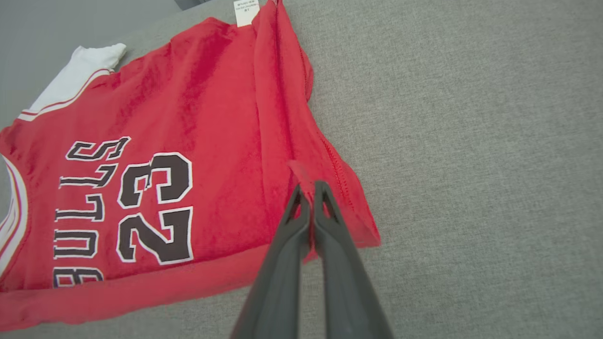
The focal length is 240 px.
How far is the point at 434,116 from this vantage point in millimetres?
178

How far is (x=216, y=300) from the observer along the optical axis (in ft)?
0.573

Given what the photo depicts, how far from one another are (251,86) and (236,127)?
4.2 cm

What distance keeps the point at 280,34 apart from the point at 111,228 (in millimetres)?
227

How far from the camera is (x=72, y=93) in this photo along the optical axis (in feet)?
0.888

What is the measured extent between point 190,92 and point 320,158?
0.474ft

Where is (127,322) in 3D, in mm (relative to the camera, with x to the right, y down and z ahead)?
(-141, 124, 185)

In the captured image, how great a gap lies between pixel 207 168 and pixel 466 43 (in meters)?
0.241

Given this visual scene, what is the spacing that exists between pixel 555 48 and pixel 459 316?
0.220m

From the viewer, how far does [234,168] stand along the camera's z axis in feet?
0.635

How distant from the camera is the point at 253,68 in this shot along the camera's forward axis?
22.1cm

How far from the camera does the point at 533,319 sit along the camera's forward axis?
0.134 metres

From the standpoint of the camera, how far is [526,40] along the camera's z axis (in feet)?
0.600

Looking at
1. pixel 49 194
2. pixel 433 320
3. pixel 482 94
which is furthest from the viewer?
pixel 49 194

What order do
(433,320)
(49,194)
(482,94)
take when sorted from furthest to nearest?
(49,194) > (482,94) > (433,320)

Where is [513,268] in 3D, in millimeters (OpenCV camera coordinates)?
(133, 62, 142)

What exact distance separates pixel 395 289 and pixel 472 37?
0.692ft

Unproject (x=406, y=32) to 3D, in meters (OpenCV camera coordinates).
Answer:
(0.094, -0.122, 0.206)

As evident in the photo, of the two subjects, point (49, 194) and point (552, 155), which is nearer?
point (552, 155)

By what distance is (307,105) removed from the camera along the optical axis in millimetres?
187

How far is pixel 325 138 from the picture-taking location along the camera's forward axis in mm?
177

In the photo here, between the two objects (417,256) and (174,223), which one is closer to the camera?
(417,256)

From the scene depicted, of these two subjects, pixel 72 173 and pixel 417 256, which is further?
pixel 72 173
